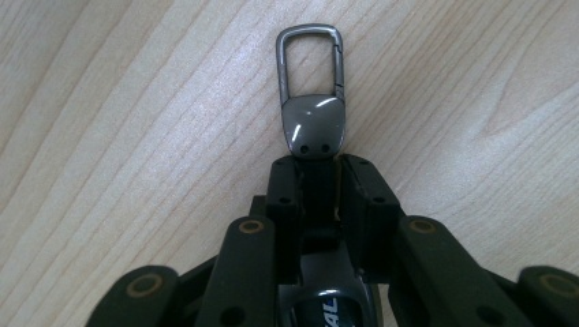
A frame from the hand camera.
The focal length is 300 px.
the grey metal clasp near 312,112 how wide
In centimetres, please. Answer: 2.0 centimetres
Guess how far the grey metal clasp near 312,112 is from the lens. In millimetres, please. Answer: 83 millimetres
